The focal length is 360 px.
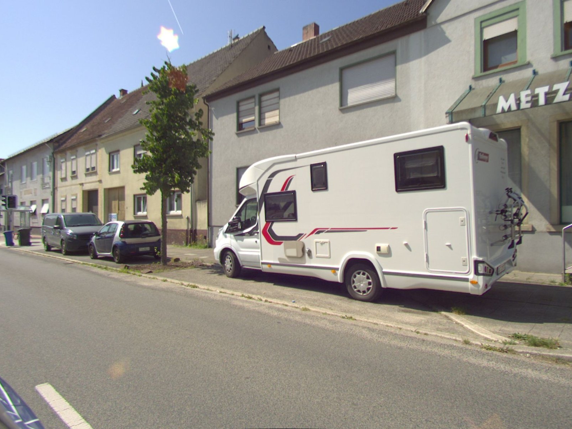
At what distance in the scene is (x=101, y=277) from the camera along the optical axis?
10190 mm

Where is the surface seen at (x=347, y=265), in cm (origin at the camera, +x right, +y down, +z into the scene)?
(112, 89, 644)

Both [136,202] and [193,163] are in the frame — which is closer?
[193,163]

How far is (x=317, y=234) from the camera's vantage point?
695cm

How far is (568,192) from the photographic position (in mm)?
8316

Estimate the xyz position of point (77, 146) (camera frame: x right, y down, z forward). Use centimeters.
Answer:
(-1647, -524, 2809)

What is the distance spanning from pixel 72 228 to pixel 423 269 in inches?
615

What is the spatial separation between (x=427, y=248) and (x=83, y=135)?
1305 inches

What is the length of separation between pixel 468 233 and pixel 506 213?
140 cm

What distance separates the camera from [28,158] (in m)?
37.0

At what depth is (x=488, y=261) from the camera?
4.92 metres

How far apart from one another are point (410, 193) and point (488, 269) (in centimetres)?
153

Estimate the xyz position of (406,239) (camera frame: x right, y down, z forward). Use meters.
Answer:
(1.93, 0.38, 5.72)

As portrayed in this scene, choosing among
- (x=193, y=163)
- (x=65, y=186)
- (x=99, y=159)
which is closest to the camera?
(x=193, y=163)

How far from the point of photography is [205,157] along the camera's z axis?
459 inches

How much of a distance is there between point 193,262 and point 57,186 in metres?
25.4

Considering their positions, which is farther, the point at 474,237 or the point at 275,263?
the point at 275,263

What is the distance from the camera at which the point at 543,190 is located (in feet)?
27.8

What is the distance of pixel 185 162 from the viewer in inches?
418

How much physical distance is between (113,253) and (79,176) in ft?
62.3

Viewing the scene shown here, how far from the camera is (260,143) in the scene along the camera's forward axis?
14885 mm

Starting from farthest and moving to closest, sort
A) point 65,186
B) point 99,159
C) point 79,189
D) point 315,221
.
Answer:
point 65,186, point 79,189, point 99,159, point 315,221

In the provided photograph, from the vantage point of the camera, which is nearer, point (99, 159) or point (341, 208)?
point (341, 208)
